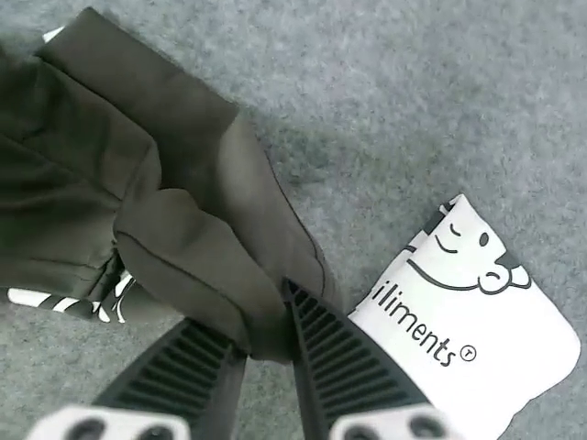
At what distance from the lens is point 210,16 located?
0.890 ft

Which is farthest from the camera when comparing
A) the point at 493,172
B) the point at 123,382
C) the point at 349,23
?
the point at 493,172

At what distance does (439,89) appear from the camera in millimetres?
309

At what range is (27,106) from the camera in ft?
0.721

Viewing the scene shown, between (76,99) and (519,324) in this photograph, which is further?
(519,324)

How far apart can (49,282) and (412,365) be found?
238 mm

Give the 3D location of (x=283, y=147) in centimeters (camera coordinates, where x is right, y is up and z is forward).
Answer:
(-1.3, 5.1, 28.6)

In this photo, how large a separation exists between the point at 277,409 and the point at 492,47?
12.34 inches

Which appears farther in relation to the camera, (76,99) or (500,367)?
(500,367)

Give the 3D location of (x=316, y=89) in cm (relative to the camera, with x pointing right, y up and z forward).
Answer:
(1.0, 9.1, 28.8)

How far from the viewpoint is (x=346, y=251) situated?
0.985 feet

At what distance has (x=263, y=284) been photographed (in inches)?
4.79

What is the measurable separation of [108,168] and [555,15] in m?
0.352

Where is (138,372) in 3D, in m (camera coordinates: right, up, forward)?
(-0.035, -0.032, 0.087)

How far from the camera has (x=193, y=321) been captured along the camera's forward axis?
0.109 m

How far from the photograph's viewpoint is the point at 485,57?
12.46 inches

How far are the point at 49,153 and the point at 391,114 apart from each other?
22.0 cm

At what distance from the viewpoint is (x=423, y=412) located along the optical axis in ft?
0.250

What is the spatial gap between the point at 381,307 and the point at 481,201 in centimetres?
11.7

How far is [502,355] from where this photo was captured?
12.50 inches

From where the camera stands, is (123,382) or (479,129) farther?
(479,129)

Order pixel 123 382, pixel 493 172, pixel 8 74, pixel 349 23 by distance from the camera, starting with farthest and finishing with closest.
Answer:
pixel 493 172
pixel 349 23
pixel 8 74
pixel 123 382

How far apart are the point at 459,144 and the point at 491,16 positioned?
0.100 m
